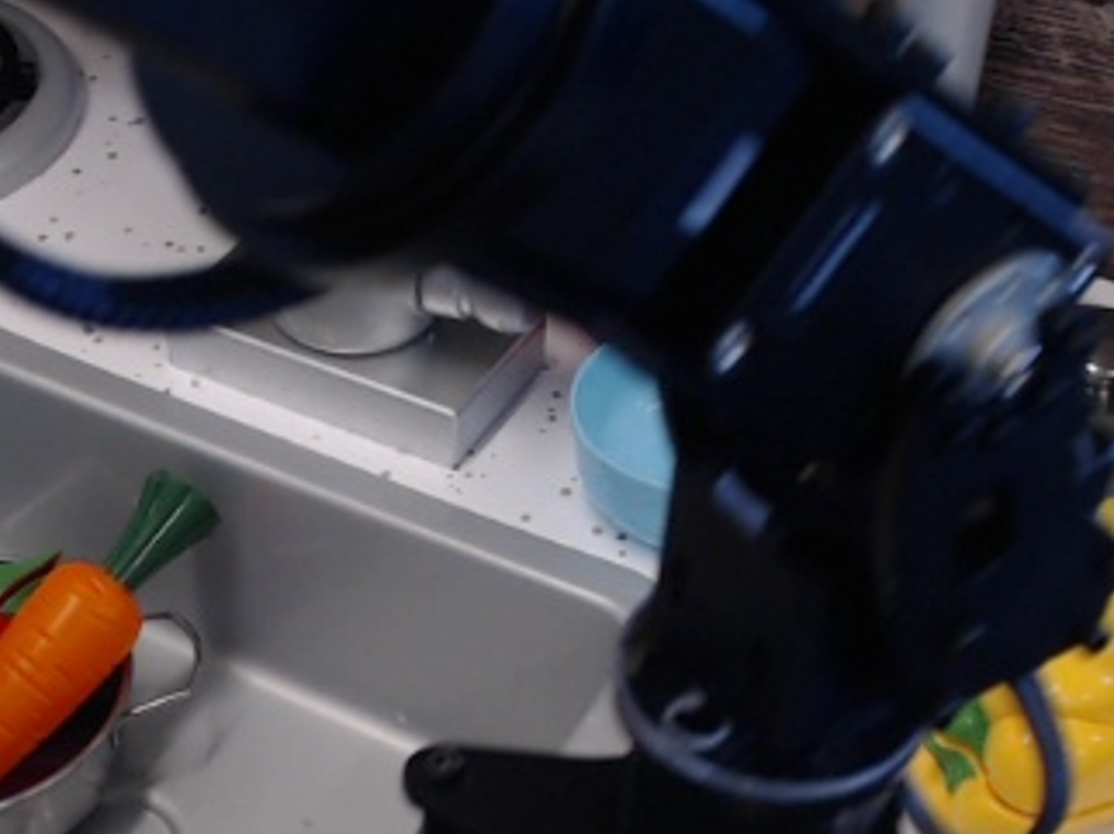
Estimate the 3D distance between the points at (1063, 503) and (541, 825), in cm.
10.0
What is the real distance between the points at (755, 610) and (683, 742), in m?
0.021
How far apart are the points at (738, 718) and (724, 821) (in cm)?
2.0
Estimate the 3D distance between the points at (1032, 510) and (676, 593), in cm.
4.7
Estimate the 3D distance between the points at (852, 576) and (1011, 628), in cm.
2.4
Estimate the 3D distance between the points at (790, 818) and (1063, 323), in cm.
7.3
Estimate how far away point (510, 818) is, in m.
0.304
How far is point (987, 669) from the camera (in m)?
0.245
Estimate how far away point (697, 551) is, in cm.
24.9
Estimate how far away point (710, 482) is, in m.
0.241
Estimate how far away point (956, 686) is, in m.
0.244
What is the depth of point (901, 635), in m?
0.229
